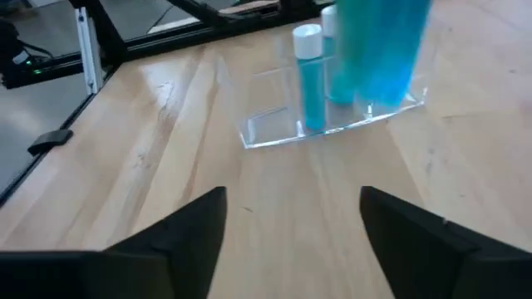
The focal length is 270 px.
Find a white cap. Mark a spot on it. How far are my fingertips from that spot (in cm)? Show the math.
Where the fingertips would meet: at (293, 197), depth: about 10.9 cm
White cap: at (307, 36), depth: about 20.2 cm
Forward = object depth - fingertip depth = 20.2 - 10.9 = 9.3 cm
Right of the fingertips: about 2.0 cm
Down from the fingertips: about -10.5 cm
Distance = sqrt(forward^2 + right^2 + down^2) = sqrt(9.3^2 + 2.0^2 + (-10.5)^2) = 14.2 cm
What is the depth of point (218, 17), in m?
0.481
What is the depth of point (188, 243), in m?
0.068
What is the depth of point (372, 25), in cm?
18.7
